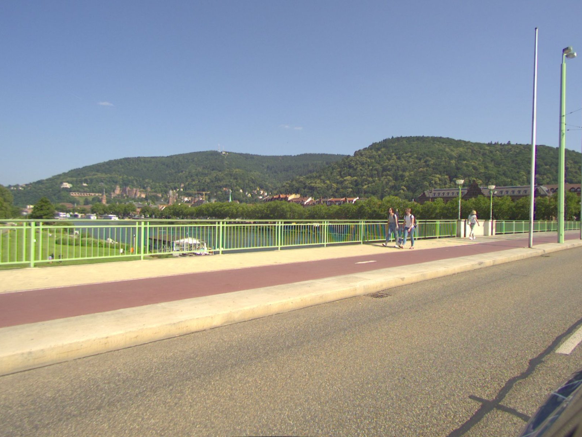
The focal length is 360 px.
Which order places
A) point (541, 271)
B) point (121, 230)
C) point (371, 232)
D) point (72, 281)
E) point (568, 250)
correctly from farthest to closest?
point (568, 250) > point (371, 232) > point (541, 271) > point (121, 230) > point (72, 281)

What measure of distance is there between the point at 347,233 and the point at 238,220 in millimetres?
5650

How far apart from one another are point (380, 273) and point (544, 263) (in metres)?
7.67

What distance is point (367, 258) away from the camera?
11.0 m

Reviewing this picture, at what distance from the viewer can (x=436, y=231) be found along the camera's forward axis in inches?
821

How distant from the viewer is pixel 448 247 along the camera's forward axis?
15.6 meters

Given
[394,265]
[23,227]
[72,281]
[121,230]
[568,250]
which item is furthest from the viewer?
[568,250]

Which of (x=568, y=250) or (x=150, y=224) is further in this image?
(x=568, y=250)

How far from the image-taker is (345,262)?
10029 millimetres

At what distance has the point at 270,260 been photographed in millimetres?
10077

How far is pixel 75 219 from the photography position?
8293mm

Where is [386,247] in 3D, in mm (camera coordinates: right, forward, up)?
(3817, 14672, -1130)

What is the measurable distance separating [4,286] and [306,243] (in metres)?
9.50

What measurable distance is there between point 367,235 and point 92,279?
39.5 feet

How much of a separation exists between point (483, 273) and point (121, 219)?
32.0 ft

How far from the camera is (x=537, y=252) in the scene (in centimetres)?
1553

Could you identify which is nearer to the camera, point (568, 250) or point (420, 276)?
point (420, 276)

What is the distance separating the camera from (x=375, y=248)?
14.3 meters

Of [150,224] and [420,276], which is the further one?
[150,224]

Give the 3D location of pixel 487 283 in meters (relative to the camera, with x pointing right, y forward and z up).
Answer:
(4.48, 8.53, -1.43)

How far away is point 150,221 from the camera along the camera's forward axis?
954 centimetres

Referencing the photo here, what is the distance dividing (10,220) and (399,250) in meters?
12.0

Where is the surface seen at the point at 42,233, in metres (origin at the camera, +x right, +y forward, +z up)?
(-5.58, 7.84, -0.33)
